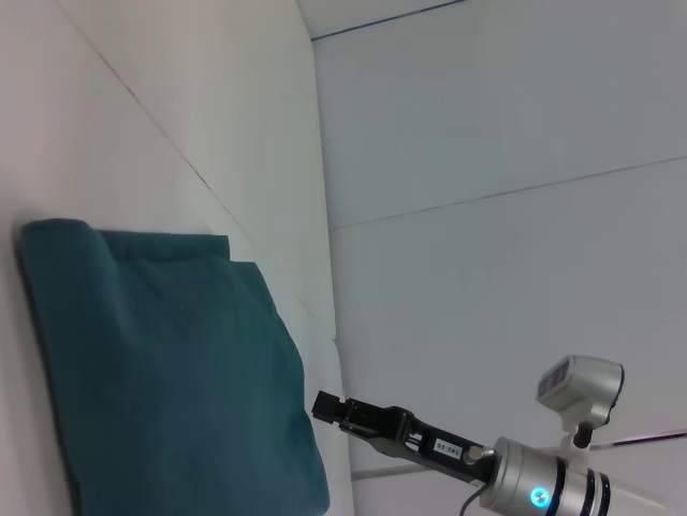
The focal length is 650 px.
So how far away from us is the surface at x=502, y=160 in this picture? (in inches) Leave out the unit. 39
When you look at this photo, can you tell me which of the two, the surface at x=296, y=23 or the surface at x=98, y=156, is positioned farther away from the camera that took it? surface at x=296, y=23
For this image, is the surface at x=656, y=263 less than 24 in away from the camera? no
depth from camera for the surface at x=316, y=116
(in inches) Leave out the unit. 44
